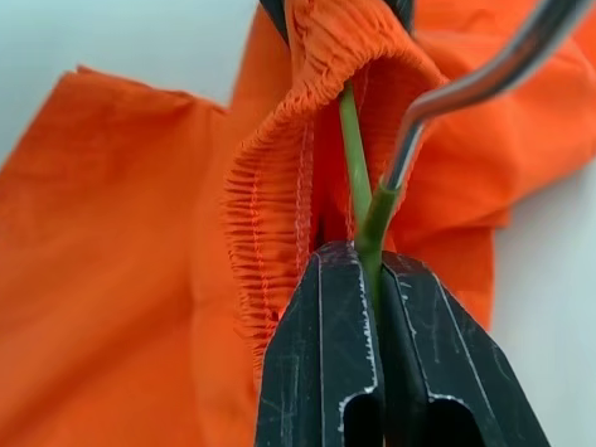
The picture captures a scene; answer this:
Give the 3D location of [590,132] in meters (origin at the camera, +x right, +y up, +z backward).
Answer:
(0.118, 0.037, -0.193)

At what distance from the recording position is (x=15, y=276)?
0.780 ft

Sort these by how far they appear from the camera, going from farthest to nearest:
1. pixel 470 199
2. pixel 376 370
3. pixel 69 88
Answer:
1. pixel 69 88
2. pixel 470 199
3. pixel 376 370

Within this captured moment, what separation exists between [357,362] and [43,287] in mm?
216

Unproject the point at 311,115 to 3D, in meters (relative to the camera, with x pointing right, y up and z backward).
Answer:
(0.003, 0.024, -0.110)

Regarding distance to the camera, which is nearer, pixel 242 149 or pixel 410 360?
pixel 410 360

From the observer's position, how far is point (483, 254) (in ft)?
0.617

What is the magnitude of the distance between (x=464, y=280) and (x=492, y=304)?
0.079 feet

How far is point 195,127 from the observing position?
0.259 metres

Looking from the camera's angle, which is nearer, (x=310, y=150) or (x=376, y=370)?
(x=376, y=370)

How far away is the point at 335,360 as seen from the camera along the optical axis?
60mm

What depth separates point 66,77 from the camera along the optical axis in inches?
10.09

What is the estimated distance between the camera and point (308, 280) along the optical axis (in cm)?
7.3

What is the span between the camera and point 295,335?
0.215ft

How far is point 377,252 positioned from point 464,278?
0.386 feet

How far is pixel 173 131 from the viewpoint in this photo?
0.861 ft

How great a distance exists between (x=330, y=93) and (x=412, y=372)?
6.5 centimetres

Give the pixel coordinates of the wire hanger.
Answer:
(367, 199)
